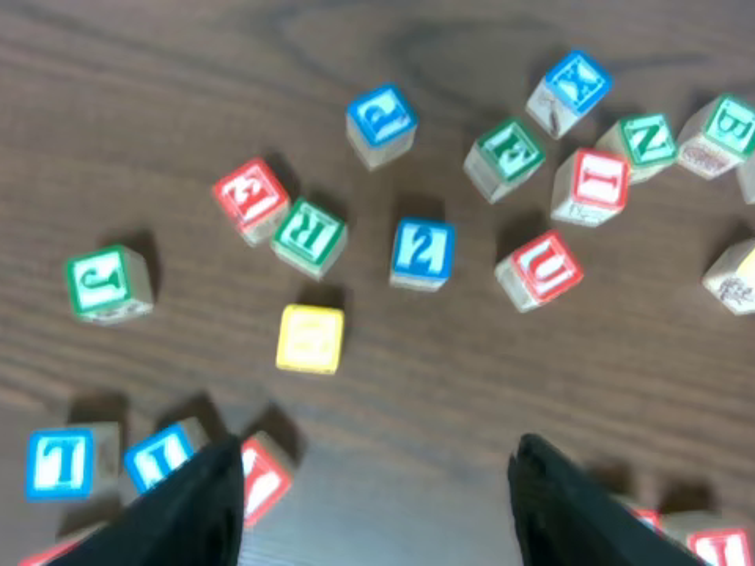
Query: Is the yellow cube at [312, 329] too wide relative to a 2 inches gripper opening? Yes or no?
Result: No.
Query: Considering the location of the blue-lettered block at [423, 238], what displacement along the camera's left/right, up/down and forward/back would the yellow cube at [312, 329] need to reach it? Measure in inches. Use signs: + is left and up and forward.
Result: -2.2, 1.8, 0.4
Query: right or left: where does the blue-framed cube at [169, 448] have to go to get to the yellow cube at [312, 329]?
Result: right
Query: Which is it in the photo: is the yellow cube at [312, 329] up or down from the blue-framed cube at [169, 448]?
Result: up
